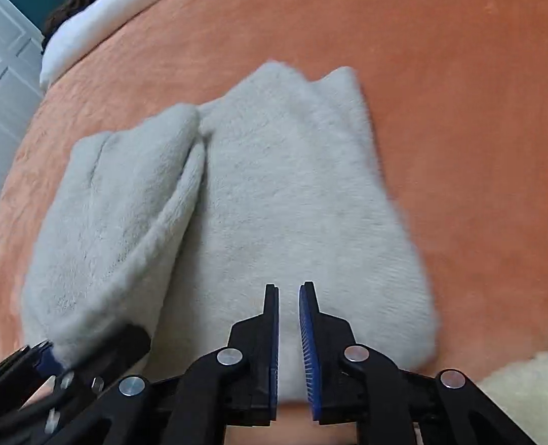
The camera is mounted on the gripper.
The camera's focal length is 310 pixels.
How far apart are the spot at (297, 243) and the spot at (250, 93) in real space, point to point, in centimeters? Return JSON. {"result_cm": 14.8}
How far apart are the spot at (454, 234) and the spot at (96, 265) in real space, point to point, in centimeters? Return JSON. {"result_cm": 21.7}
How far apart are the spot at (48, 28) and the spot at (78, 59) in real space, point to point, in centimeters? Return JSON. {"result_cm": 36.1}
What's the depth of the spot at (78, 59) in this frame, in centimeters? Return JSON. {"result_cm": 84.5}
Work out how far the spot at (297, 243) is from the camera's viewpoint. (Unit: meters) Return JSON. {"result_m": 0.182}
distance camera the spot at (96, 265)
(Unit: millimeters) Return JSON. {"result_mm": 172}
